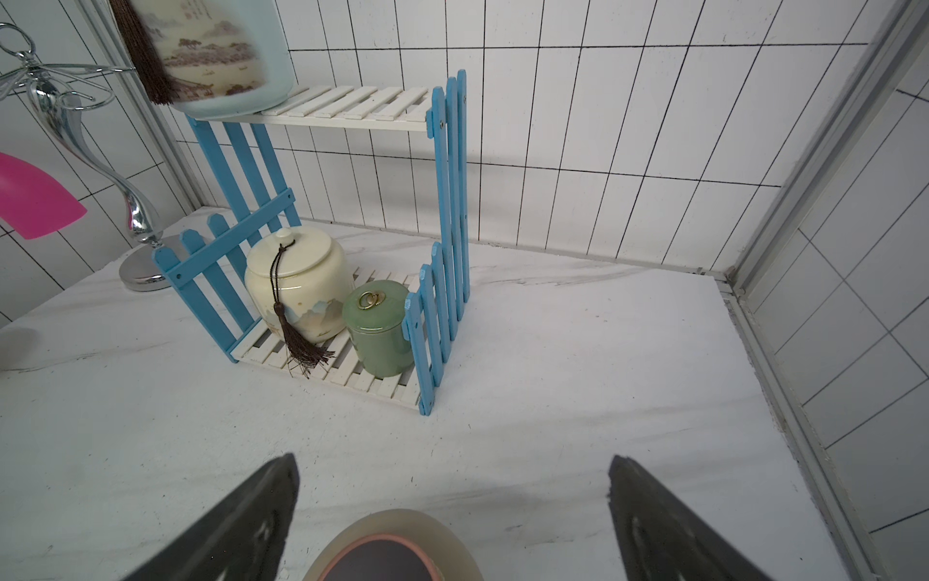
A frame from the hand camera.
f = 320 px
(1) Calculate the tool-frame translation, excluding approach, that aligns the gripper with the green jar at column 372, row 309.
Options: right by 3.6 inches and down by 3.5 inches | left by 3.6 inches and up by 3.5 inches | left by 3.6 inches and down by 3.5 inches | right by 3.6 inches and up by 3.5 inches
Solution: left by 3.6 inches and down by 3.5 inches
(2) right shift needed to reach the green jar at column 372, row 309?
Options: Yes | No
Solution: No
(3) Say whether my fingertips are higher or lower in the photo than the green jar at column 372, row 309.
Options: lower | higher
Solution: lower
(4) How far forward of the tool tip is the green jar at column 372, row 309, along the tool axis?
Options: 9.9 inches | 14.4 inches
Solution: 9.9 inches
